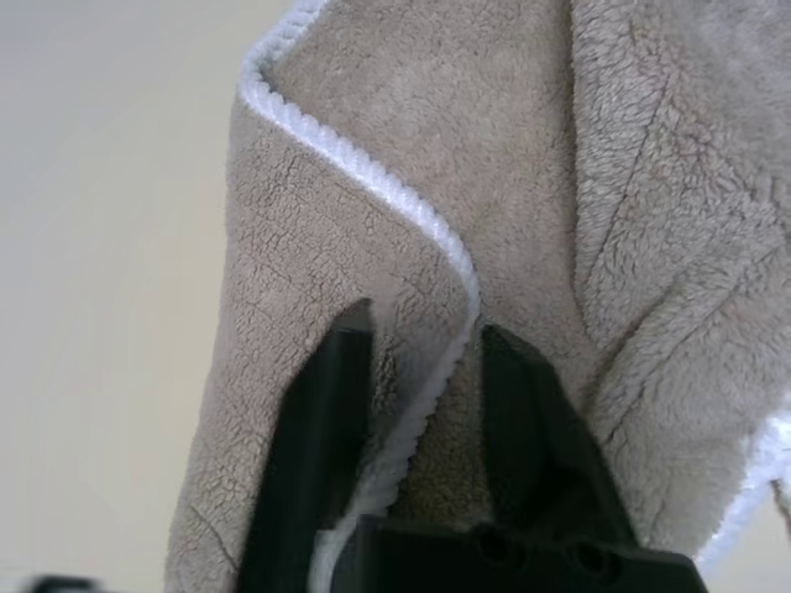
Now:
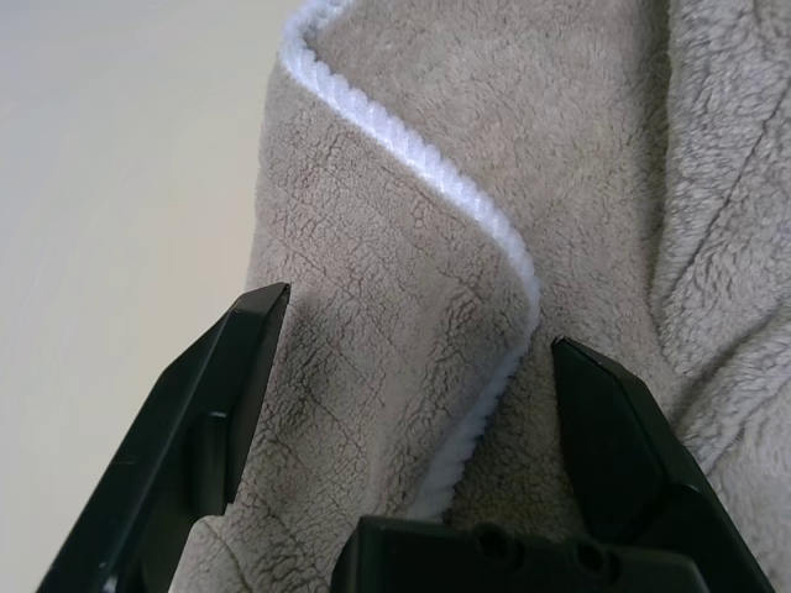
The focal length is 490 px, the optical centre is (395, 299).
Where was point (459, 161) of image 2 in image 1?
[405, 172]
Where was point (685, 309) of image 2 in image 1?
[600, 291]
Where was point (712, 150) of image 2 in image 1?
[607, 152]
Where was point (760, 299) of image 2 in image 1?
[660, 278]
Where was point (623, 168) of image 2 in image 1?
[549, 169]
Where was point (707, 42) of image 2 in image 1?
[596, 58]
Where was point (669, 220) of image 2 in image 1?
[580, 214]
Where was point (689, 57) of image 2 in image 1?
[584, 70]
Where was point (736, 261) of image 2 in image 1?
[636, 246]
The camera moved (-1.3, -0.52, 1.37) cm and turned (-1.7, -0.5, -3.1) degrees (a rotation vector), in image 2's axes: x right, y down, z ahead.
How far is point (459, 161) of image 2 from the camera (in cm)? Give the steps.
Match in image 1: (405, 172)
Lens distortion: small
Without the rotation = (405, 172) rotated by (1.7, 0.5, 3.1) degrees = (417, 157)
Disparity in x = 417 − 459 = -42 px
Pixels from centre = 417 − 395 = 22 px
Depth = (focal length × move right − pixels from centre × move ahead) ÷ disparity = (490 × (-1.3) − 22 × 1.37) ÷ (-42) = (-637 − 30.14) ÷ (-42) = -667.14 ÷ (-42) = 15.9 cm
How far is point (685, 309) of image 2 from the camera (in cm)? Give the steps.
Match in image 1: (600, 291)
Lens distortion: small
Without the rotation = (600, 291) rotated by (1.7, 0.5, 3.1) degrees = (606, 288)
Disparity in x = 606 − 685 = -79 px
Pixels from centre = 606 − 395 = 211 px
Depth = (focal length × move right − pixels from centre × move ahead) ÷ disparity = (490 × (-1.3) − 211 × 1.37) ÷ (-79) = (-637 − 289.07) ÷ (-79) = -926.07 ÷ (-79) = 11.7 cm
